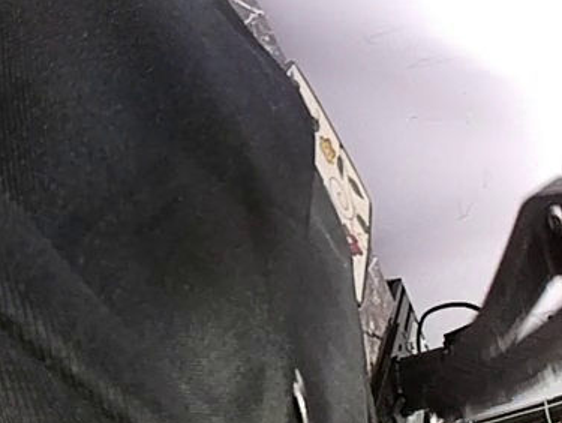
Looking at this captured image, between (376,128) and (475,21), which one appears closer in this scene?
(475,21)

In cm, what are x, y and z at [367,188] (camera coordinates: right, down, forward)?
(12.2, -3.3, 71.7)

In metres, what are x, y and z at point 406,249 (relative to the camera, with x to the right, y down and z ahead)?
(0.182, 0.055, 0.728)

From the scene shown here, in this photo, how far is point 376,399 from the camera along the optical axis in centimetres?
48.4

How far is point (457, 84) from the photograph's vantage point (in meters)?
0.646

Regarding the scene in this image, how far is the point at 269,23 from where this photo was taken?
0.690 metres

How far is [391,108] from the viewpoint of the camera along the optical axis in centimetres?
67.9

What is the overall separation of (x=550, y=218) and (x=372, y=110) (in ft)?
1.879

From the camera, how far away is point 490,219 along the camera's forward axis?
68.3 centimetres

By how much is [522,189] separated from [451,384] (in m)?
0.632

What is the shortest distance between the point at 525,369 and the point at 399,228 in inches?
25.07

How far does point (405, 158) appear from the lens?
69.3 centimetres

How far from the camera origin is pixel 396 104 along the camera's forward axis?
2.216ft

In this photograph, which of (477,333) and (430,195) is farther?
(430,195)

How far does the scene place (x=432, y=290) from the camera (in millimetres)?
734

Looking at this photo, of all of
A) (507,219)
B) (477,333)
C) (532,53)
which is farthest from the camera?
(507,219)

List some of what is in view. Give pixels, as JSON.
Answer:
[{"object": "woven black cloth", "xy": [41, 231]}]

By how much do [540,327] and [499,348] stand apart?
0.015m
